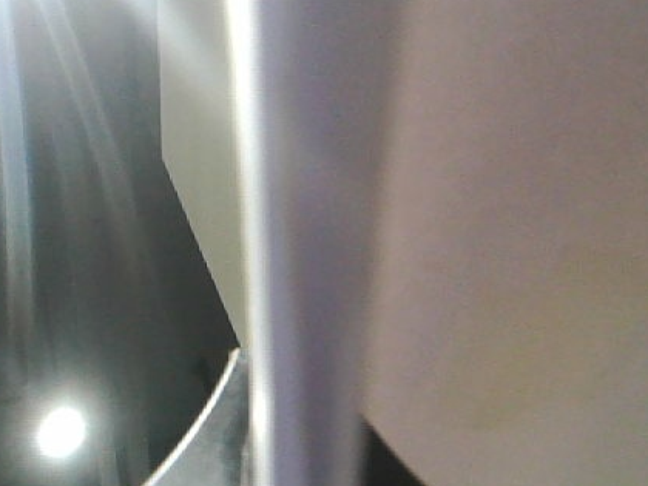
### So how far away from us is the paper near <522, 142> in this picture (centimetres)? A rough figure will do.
Approximately 30 centimetres.

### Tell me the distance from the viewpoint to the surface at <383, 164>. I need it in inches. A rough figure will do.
Depth: 13 inches.

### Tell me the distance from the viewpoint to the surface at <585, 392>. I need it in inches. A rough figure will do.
It's 13 inches away.

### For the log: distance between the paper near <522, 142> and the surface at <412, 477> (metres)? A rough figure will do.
It comes to 0.23 metres.

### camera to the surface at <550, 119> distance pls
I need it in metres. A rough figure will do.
The camera is 0.29 metres from the surface at <550, 119>.

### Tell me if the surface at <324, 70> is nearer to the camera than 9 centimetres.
no

